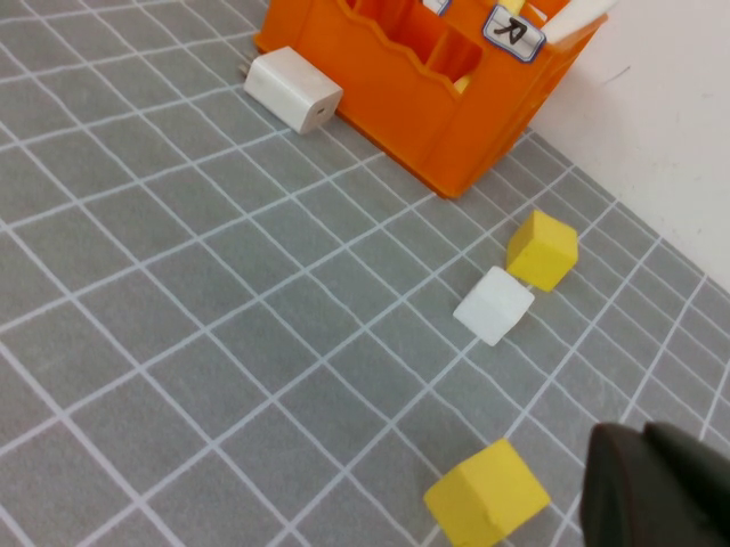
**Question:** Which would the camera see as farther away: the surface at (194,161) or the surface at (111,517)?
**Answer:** The surface at (194,161) is the more distant one.

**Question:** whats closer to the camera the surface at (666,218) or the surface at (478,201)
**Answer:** The surface at (478,201) is closest.

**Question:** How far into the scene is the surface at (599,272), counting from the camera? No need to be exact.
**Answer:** Looks like 53 cm.

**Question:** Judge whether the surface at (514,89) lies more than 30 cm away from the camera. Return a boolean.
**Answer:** True

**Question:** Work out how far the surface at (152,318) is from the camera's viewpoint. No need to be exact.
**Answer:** I'd estimate 33 cm.

